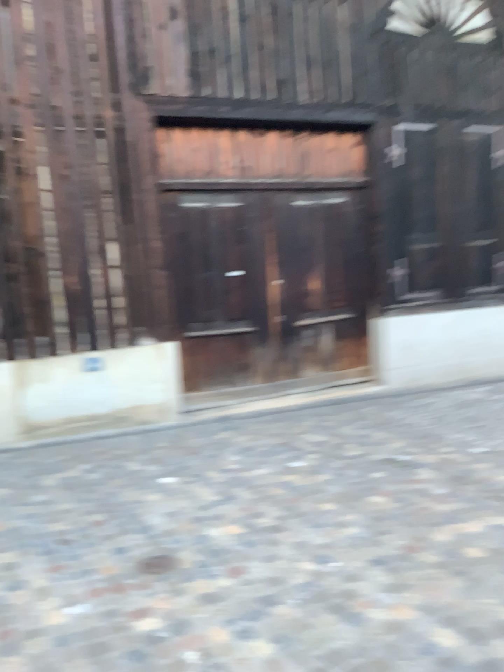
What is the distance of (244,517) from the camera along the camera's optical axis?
127 inches

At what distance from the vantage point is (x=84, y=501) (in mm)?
3551

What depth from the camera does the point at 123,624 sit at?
2.30 m

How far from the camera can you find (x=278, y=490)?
3.59 m

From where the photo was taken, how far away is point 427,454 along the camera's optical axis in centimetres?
413

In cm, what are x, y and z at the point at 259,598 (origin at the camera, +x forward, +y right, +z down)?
(244, 4, 116)

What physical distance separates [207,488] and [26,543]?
1.14m

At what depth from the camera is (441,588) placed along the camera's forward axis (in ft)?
8.01

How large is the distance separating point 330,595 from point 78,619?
3.49 feet

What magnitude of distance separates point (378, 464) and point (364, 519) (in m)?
0.90

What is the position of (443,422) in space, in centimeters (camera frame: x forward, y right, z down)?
(494, 168, 82)

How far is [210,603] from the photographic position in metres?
2.42

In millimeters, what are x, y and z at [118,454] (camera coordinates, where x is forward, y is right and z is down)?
(4488, -1054, 996)

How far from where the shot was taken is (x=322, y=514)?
3.21 m

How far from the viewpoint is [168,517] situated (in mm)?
3277
